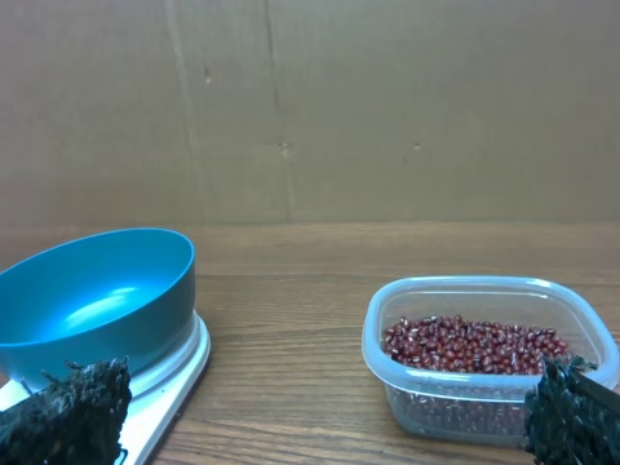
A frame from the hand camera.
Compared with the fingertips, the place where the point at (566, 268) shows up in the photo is higher.
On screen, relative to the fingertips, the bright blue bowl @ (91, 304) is higher.
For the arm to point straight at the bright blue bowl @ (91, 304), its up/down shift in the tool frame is 0.157 m down.
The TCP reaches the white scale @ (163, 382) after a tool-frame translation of 0.137 m left, 0.174 m down and 0.175 m forward.
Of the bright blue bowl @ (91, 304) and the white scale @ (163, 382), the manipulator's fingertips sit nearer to the white scale.
